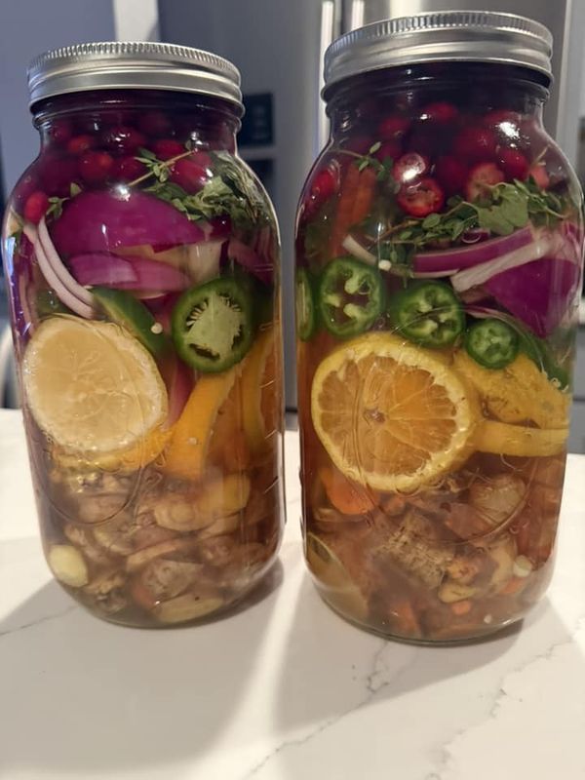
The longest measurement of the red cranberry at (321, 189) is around 2.4 cm.
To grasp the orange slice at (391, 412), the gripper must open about 6.8 cm.
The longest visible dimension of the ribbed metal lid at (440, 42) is 8.6 cm.
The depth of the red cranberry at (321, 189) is 44.1 cm.
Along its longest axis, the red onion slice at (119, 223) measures 5.8 cm.
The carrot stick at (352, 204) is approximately 1.2 cm in width.
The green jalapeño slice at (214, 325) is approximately 3.5 cm in width.
